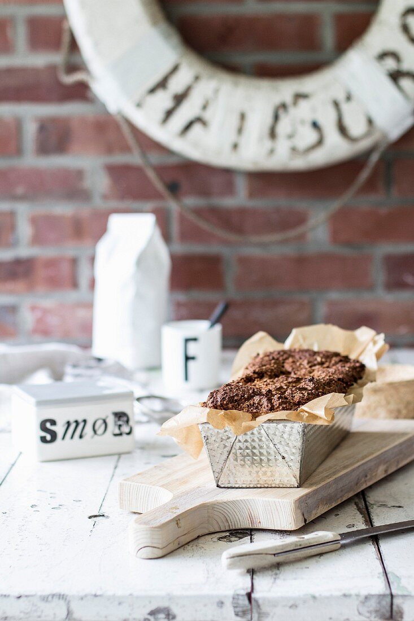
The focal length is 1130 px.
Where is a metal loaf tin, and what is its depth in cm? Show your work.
Location: (272, 451)
Edge pixels: (210, 464), (347, 434)
Apparent span = √((347 − 210)² + (464 − 434)²) = 140 px
Physical span ≈ 13.3 cm
Depth = focal length × physical span ÷ apparent span = 1130 × 13.3 ÷ 140 = 107.3 cm
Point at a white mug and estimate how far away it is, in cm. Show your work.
Location: (191, 354)
Edge pixels: (190, 389), (192, 320)
Apparent span = √((192 − 190)² + (389 − 320)²) = 69 px
Physical span ≈ 9.2 cm
Depth = focal length × physical span ÷ apparent span = 1130 × 9.2 ÷ 69 = 150.7 cm
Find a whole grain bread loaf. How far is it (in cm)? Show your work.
Location: (286, 380)
Edge pixels: (203, 404), (363, 364)
Apparent span = √((363 − 203)² + (404 − 364)²) = 165 px
Physical span ≈ 16.8 cm
Depth = focal length × physical span ÷ apparent span = 1130 × 16.8 ÷ 165 = 115.1 cm
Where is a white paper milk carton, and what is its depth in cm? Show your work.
Location: (130, 291)
Edge pixels: (128, 367), (133, 213)
Apparent span = √((133 − 128)² + (367 − 213)²) = 154 px
Physical span ≈ 22.3 cm
Depth = focal length × physical span ÷ apparent span = 1130 × 22.3 ÷ 154 = 163.6 cm
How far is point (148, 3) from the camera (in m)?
1.671
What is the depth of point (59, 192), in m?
1.832
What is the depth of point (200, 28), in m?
1.770
